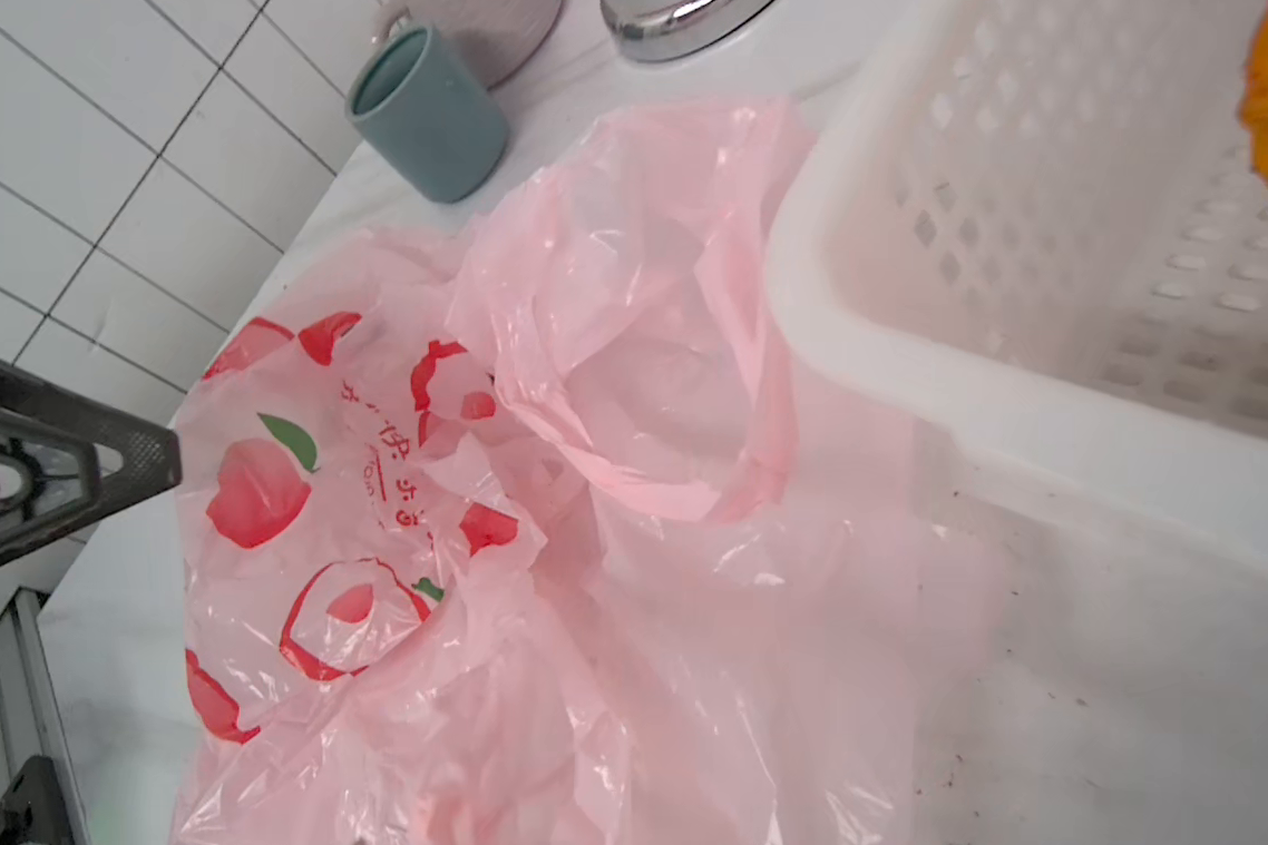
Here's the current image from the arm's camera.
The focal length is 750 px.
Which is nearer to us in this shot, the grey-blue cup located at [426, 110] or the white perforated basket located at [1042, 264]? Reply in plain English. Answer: Of the white perforated basket located at [1042, 264] and the grey-blue cup located at [426, 110], the one nearer the lens is the white perforated basket.
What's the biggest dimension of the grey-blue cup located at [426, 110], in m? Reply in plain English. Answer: The object referred to as the grey-blue cup located at [426, 110] is roughly 0.099 m long.
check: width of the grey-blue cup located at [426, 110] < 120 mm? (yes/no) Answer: yes
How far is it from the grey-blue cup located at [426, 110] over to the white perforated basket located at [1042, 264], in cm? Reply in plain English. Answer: The estimated distance from the white perforated basket located at [1042, 264] to the grey-blue cup located at [426, 110] is 36.1 cm.
